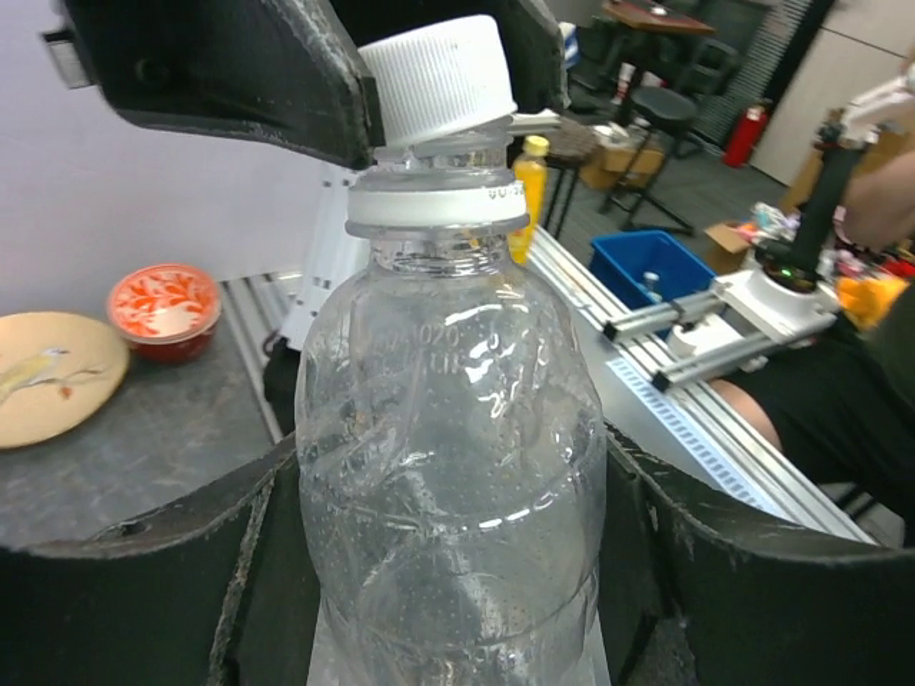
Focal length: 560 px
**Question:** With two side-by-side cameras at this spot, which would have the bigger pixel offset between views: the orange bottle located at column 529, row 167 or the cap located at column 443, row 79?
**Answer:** the cap

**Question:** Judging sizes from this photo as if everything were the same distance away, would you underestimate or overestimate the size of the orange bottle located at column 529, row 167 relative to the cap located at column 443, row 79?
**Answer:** underestimate

